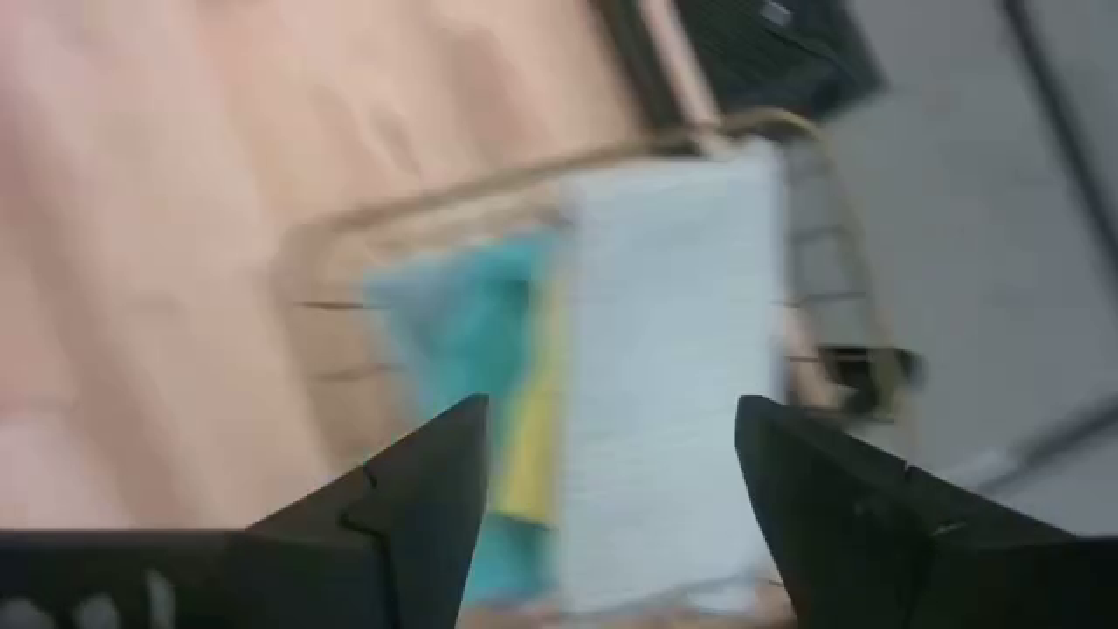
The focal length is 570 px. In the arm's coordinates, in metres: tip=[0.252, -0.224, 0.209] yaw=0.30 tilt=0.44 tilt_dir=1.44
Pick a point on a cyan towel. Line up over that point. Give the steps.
Cyan towel: at (448, 299)
Going straight down, the gripper lands at: (519, 370)
Gap right in the picture ≈ -0.033 m
Gap up in the picture ≈ 0.032 m
Picture right, in the arm's axes = (cos(yaw), sin(yaw)) = (cos(0.30), sin(0.30)) = (0.955, 0.296)
Picture up, in the arm's axes = (-sin(yaw), cos(yaw)) = (-0.296, 0.955)
Move = gap right · picture right + gap up · picture up = -0.033 · (0.955, 0.296) + 0.032 · (-0.296, 0.955) = (-0.041, 0.021) m
Goal = tip + move = (0.252, -0.224) + (-0.041, 0.021) = (0.211, -0.203) m
Length of the move = √((-0.041)² + 0.021²) = 0.046 m
Lined up to begin with (within 0.02 m)? 0.046 ≥ 0.02, so no
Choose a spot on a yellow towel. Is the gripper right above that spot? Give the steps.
Yellow towel: at (530, 491)
Going straight down, the gripper lands at: (519, 370)
Gap right in the picture ≈ 0.004 m
Gap up in the picture ≈ -0.054 m
Picture right, in the arm's axes = (cos(yaw), sin(yaw)) = (cos(0.30), sin(0.30)) = (0.955, 0.296)
Picture up, in the arm's axes = (-sin(yaw), cos(yaw)) = (-0.296, 0.955)
Move = gap right · picture right + gap up · picture up = 0.004 · (0.955, 0.296) + (-0.054) · (-0.296, 0.955) = (0.020, -0.050) m
Goal = tip + move = (0.252, -0.224) + (0.020, -0.050) = (0.272, -0.274) m
Length of the move = √(0.020² + (-0.050)²) = 0.054 m
Lined up (within 0.02 m)? 0.054 ≥ 0.02, so no
